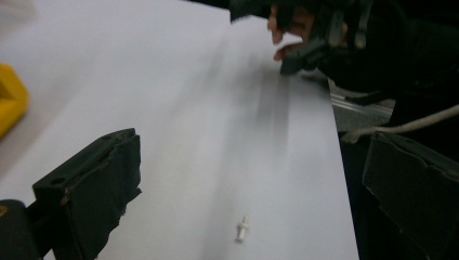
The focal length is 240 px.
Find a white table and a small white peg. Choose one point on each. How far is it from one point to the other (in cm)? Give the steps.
White table: at (217, 108), depth ~ 28.5 cm
Small white peg: at (241, 228), depth ~ 20.2 cm
Gap across the image ~ 11.3 cm
Depth gap = 28.5 - 20.2 = 8.3 cm
Straight-line distance = sqrt(gap across the image**2 + depth gap**2) = sqrt(11.3**2 + 8.3**2) = 14.0 cm
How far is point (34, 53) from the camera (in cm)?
28.9
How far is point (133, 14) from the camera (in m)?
0.381
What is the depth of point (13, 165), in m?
0.202
